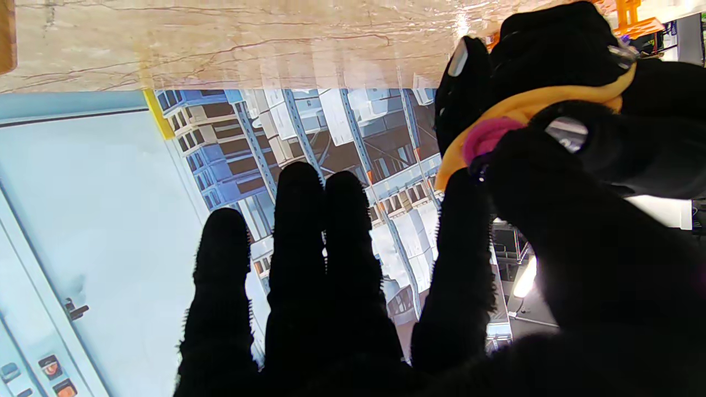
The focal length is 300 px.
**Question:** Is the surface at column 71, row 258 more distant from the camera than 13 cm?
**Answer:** yes

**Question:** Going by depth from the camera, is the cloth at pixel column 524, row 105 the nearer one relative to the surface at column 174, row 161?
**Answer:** yes

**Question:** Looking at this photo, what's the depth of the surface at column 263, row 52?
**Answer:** 33.1 cm

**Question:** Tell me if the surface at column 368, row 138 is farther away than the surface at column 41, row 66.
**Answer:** yes

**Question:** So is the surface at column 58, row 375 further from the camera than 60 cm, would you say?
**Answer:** no

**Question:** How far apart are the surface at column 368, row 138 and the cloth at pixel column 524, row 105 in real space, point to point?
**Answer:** 57.8 cm

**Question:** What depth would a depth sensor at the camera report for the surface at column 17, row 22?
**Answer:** 18.6 cm

